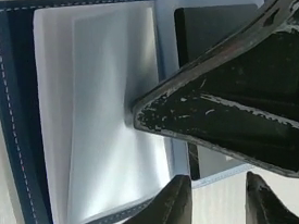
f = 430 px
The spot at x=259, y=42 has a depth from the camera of 16 centimeters.
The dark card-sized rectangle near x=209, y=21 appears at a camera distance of 22 centimeters.
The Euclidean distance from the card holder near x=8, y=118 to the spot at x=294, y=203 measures 20 centimeters.
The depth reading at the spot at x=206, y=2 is 22 centimeters.
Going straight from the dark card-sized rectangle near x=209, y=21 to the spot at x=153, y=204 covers 13 centimeters.
